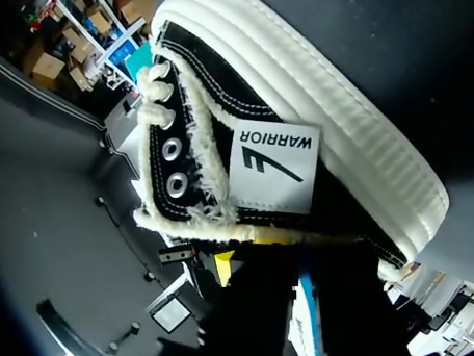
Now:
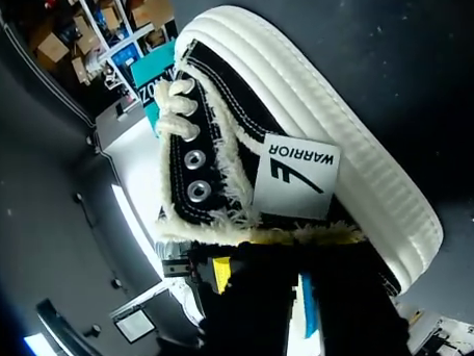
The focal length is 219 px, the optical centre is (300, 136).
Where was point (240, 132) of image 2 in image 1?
[218, 110]
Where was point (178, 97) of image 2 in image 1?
[155, 83]
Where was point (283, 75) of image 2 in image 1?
[260, 43]
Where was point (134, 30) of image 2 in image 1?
[127, 27]
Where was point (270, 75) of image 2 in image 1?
[246, 45]
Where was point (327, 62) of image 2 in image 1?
[306, 21]
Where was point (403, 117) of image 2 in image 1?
[399, 72]
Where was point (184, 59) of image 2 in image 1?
[158, 43]
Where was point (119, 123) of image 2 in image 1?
[128, 120]
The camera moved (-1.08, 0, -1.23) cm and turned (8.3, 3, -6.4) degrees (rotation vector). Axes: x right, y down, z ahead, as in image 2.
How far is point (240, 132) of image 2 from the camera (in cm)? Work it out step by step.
Match in image 1: (218, 110)
Lens distortion: small
With the camera's turn undone = (218, 110) rotated by (-8.3, -3, 6.4) degrees = (207, 132)
Parallax in x = 207 - 240 = -33 px
Pixels from centre = 207 - 300 = -93 px
Depth = (focal length × move right - pixels from centre × move ahead) / parallax = (219 × (-1.08) - (-93) × (-1.23)) / (-33) = (-236.52 - 114.39) / (-33) = -350.91 / (-33) = 10.6 cm
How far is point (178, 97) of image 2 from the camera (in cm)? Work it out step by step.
Match in image 1: (155, 83)
Lens distortion: too large to triangulate
Depth by eye ≈ 12.1 cm
